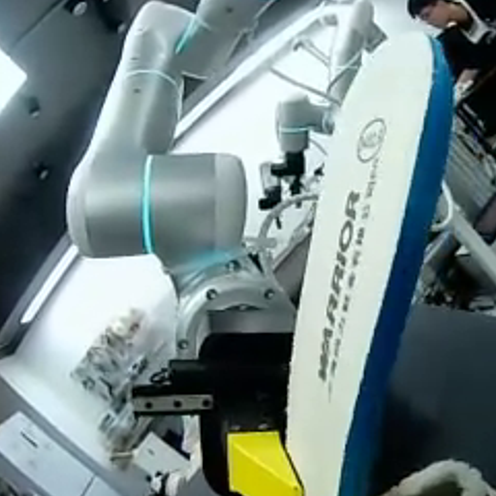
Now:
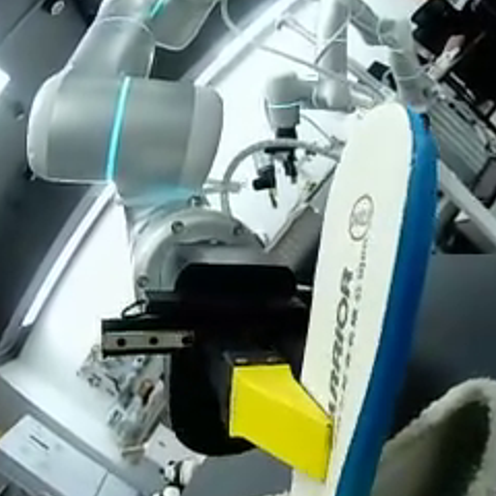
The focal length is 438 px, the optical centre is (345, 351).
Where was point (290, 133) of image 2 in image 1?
[298, 157]
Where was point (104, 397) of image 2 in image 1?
[97, 401]
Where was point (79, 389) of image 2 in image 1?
[72, 391]
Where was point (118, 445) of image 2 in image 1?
[107, 449]
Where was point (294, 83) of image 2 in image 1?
[305, 107]
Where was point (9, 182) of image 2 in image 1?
[19, 177]
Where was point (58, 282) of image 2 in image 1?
[60, 282]
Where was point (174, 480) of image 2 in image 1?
[160, 492]
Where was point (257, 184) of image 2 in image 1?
[263, 204]
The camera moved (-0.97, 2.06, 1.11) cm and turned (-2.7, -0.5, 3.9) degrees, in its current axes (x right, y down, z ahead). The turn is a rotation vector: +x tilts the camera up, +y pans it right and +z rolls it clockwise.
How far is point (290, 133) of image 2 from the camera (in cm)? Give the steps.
Match in image 1: (298, 157)
Lens distortion: too large to triangulate
Depth ~ 129.4 cm
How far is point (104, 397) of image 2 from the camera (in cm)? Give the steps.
Match in image 1: (97, 401)
Lens distortion: too large to triangulate
Depth ~ 447.0 cm
